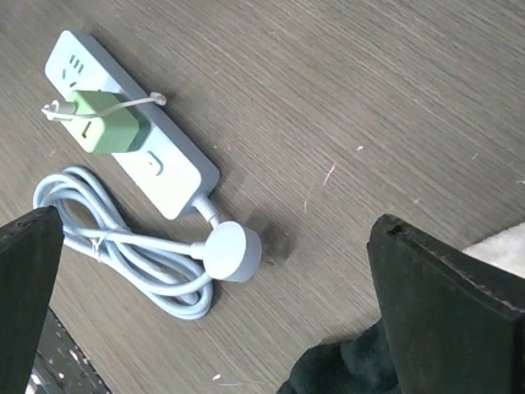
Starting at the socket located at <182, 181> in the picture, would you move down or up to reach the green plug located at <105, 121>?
Up
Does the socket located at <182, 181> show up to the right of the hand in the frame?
No
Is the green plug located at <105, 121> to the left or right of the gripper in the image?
Left
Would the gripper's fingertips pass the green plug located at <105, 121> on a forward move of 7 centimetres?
No
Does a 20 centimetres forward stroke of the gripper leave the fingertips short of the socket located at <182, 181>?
No
